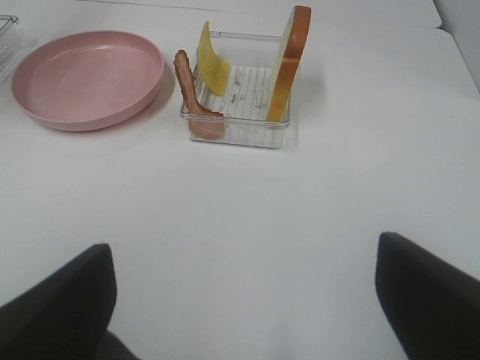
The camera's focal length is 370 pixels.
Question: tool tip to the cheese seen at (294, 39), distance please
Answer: Approximately 34.5 centimetres.

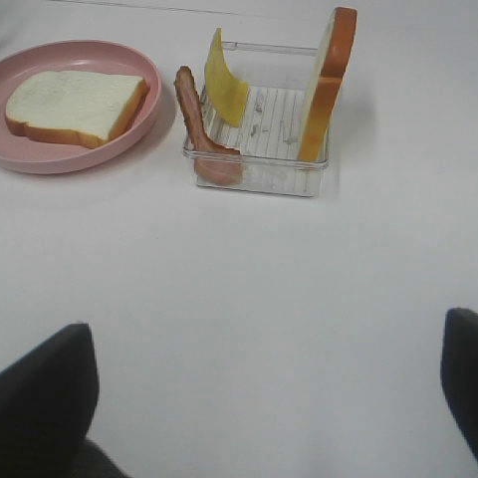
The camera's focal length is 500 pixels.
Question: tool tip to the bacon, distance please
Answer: Approximately 35.5 centimetres.

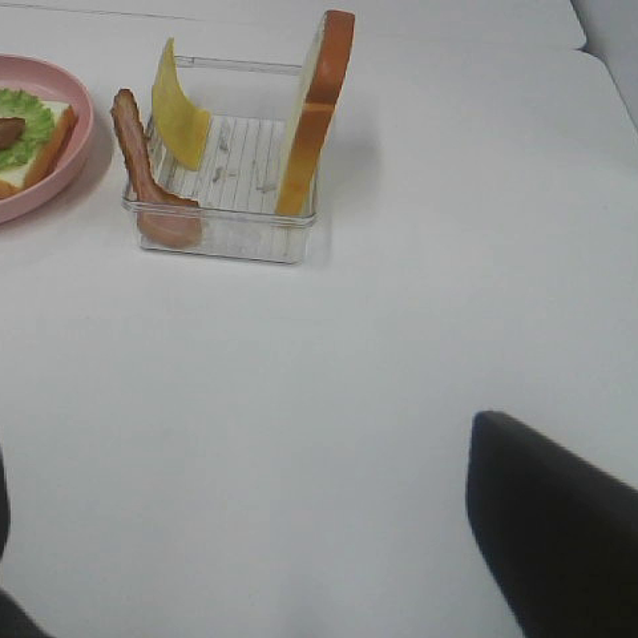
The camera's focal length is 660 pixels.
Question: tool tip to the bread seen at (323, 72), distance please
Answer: Approximately 34.5 centimetres.

